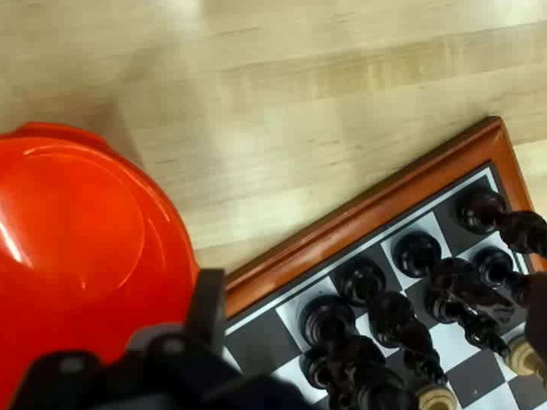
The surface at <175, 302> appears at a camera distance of 28.3 centimetres.
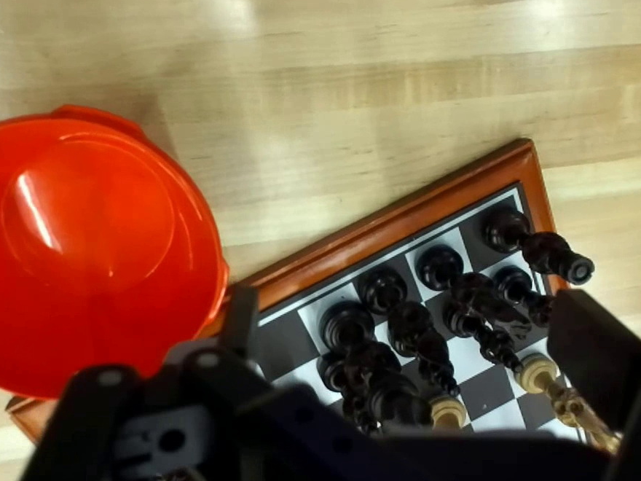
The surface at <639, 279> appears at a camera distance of 43.3 centimetres.
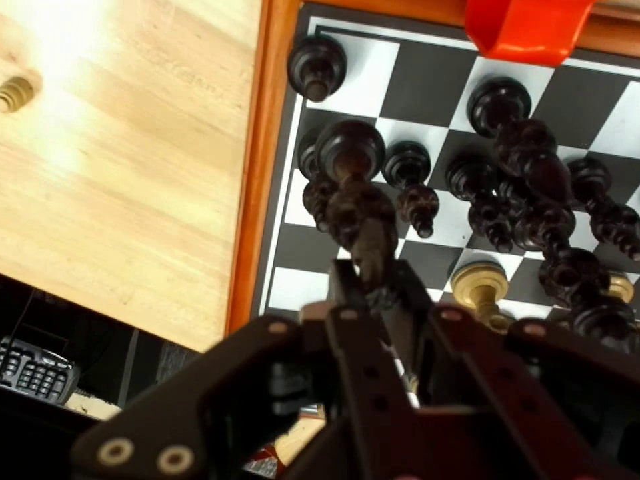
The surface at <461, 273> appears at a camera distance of 33.2 centimetres.
